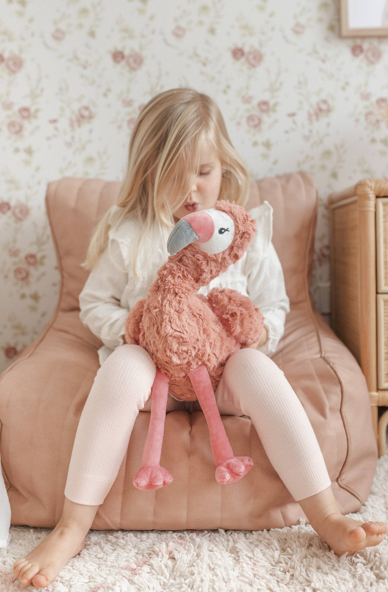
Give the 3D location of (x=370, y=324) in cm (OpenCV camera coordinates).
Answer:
(40, 6, 107)

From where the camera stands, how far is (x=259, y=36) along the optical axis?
1385 mm

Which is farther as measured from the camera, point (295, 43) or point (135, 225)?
point (295, 43)

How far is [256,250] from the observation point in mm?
1084

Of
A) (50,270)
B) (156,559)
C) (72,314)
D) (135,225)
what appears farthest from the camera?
(50,270)

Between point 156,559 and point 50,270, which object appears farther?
point 50,270

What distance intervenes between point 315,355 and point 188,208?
42 cm

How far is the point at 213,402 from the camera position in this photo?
30.8 inches

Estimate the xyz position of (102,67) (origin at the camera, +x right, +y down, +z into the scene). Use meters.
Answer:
(-0.27, -0.68, 1.41)

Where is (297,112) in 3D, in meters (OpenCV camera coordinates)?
(0.31, -0.55, 1.42)

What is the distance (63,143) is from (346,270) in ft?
2.99

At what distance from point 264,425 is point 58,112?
1137 mm

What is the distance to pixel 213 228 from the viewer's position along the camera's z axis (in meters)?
0.72

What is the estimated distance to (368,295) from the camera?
1.06 meters

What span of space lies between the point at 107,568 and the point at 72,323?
25.2 inches

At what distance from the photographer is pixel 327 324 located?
1419 mm

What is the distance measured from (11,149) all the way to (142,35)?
1.69 feet

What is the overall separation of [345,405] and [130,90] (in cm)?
108

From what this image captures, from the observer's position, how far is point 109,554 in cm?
75

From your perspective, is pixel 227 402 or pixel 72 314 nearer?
pixel 227 402

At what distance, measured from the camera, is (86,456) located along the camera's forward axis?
74cm

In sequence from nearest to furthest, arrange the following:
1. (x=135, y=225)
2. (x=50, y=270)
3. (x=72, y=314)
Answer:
(x=135, y=225) < (x=72, y=314) < (x=50, y=270)

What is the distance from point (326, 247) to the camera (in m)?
1.47
